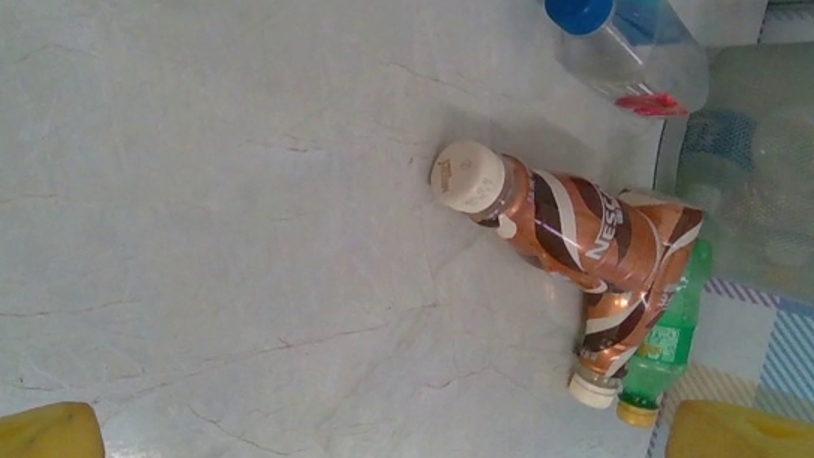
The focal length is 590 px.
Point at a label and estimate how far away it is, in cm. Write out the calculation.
Pixel: (721, 133)
Edge pixels: (717, 156), (729, 109)
Apparent size = √((729 - 717)² + (156 - 109)²) = 49 px
Actual size ≈ 4.0 cm
Distance from the camera = focal length · actual size / apparent size = 590 · 4.0 / 49 = 48.2 cm
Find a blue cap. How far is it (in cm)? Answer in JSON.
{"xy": [578, 0], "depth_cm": 29.5}
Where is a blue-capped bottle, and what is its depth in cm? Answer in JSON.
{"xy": [629, 45], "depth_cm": 31.6}
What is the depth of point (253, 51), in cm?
20.4
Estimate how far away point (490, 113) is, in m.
0.31
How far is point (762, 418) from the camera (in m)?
0.08
